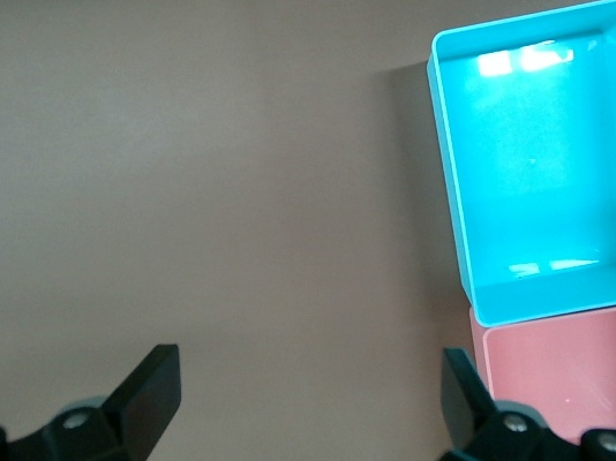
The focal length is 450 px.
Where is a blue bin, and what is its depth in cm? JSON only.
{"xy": [557, 112], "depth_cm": 57.0}
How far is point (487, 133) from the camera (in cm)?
57.4
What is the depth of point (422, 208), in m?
0.586
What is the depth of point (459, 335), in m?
0.602
